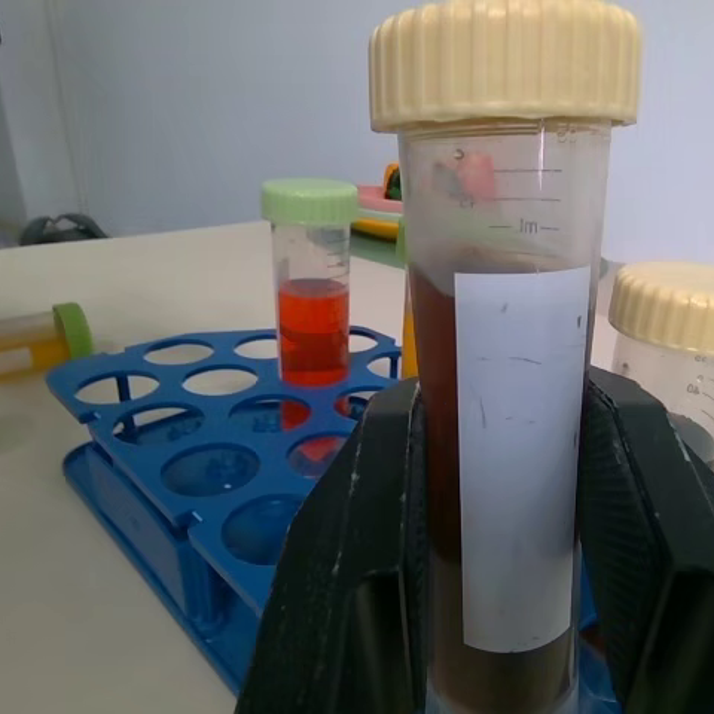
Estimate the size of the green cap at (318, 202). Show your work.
Physical span ~ 3.3 cm
Edges: (262, 202), (357, 202)
Span in pixels = 357 - 262 = 95 px
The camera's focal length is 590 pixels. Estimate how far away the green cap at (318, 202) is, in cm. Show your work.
Depth = focal length * physical span / span in pixels = 590 * 3.3 / 95 = 20.5 cm
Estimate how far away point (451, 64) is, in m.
0.06
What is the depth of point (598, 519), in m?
0.08
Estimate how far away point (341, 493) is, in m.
0.07
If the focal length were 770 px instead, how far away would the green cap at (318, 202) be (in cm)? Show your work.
Depth = focal length * physical span / span in pixels = 770 * 3.3 / 95 = 26.7 cm
